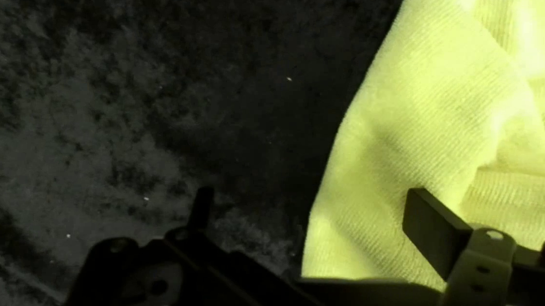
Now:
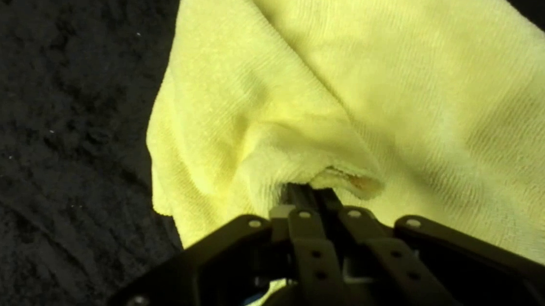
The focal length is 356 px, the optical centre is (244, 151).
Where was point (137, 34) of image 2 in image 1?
[285, 78]
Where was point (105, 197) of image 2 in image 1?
hidden
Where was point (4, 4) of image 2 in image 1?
[94, 42]
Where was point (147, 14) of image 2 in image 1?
[300, 56]
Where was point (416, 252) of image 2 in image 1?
on the gripper
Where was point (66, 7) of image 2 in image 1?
[188, 47]
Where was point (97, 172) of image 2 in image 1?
hidden
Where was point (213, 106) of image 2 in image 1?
[428, 160]
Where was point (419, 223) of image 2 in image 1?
on the gripper
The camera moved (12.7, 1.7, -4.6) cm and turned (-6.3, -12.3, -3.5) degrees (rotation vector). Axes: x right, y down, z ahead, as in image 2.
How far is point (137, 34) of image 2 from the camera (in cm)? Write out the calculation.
Match in image 1: (285, 78)
Lens distortion: small
Without the rotation = (285, 78) rotated by (6.3, 12.3, 3.5) degrees = (374, 36)
Parallax in x = 374 - 137 = 237 px
Pixels from centre = 374 - 244 = 130 px
Depth = (focal length * move right - pixels from centre * move ahead) / parallax = (356 * 12.7 - 130 * (-4.6)) / 237 = (4521.2 - (-598)) / 237 = 5119.2 / 237 = 21.6 cm
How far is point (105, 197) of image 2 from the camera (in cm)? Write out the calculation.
Match in image 1: hidden, so can't triangulate
Depth ≈ 27.0 cm
